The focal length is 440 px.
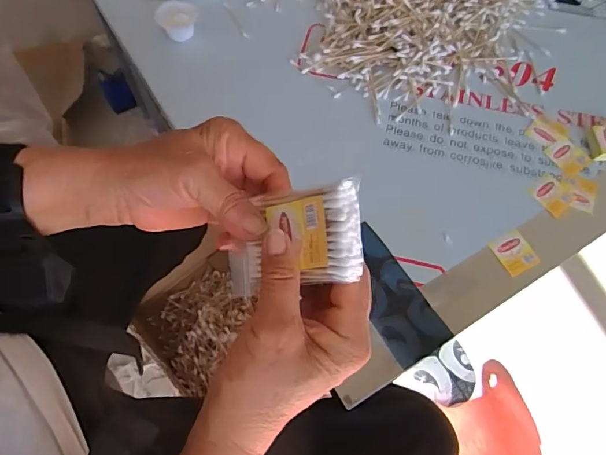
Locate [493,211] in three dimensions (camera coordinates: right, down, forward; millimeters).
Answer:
(209, -18, 487)

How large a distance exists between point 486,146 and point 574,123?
4.79 inches

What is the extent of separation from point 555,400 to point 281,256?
0.834 metres

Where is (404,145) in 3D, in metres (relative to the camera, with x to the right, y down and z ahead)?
(0.120, -0.097, 0.526)

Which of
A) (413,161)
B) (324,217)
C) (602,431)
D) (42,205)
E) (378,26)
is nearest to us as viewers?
(324,217)

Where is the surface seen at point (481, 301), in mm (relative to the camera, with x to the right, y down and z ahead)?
(178, 74, 444)

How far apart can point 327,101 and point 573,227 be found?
1.026 ft

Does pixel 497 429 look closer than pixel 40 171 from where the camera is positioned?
No

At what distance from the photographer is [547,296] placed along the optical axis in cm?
90.8

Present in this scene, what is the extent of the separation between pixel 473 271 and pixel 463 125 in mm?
187

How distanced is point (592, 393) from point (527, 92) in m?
0.625

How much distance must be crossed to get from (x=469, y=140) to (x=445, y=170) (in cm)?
5.3

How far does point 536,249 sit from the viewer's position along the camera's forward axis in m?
0.469

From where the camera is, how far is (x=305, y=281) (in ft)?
0.836

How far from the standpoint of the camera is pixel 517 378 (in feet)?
2.806

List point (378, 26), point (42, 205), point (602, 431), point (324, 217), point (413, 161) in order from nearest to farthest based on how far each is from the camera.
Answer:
point (324, 217) → point (42, 205) → point (413, 161) → point (378, 26) → point (602, 431)

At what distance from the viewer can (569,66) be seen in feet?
1.914

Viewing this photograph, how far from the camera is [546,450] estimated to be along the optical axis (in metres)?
0.802

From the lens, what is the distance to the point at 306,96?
56.2 centimetres

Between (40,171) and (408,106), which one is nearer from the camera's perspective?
(40,171)

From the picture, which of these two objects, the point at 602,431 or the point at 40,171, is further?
the point at 602,431

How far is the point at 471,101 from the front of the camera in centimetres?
55.5

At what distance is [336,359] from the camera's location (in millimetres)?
230
